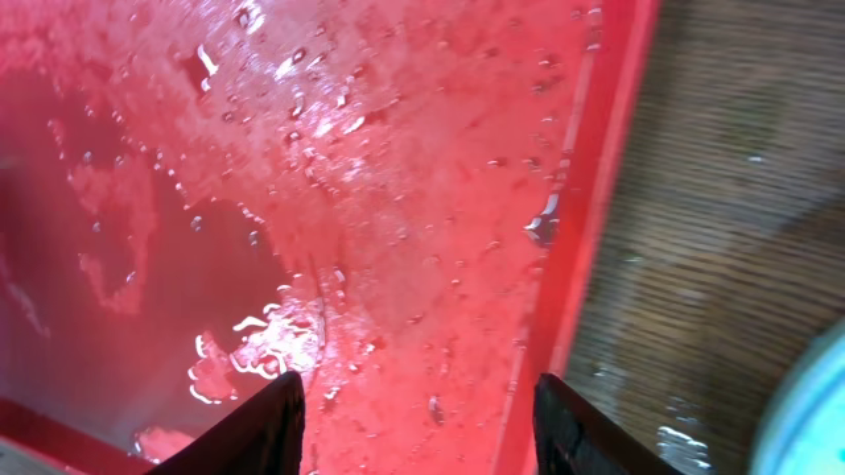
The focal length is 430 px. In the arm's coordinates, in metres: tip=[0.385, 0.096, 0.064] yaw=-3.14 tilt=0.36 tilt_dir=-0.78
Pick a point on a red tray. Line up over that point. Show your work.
Red tray: at (285, 164)
Going straight down, the gripper lands at: (469, 295)
Gap right in the picture ≈ -0.077 m
Gap up in the picture ≈ 0.049 m
Picture right, in the arm's axes = (cos(yaw), sin(yaw)) = (cos(-3.14), sin(-3.14)) = (-1.000, -0.002)
Picture up, in the arm's axes = (-sin(yaw), cos(yaw)) = (0.002, -1.000)
Move = gap right * picture right + gap up * picture up = -0.077 * (-1.000, -0.002) + 0.049 * (0.002, -1.000) = (0.077, -0.049) m
Target = tip + move = (0.385, 0.096) + (0.077, -0.049) = (0.462, 0.047) m
Distance to move = sqrt(0.077^2 + (-0.049)^2) = 0.091 m
Lined up before moving (within 0.02 m)? 0.091 >= 0.02, so no
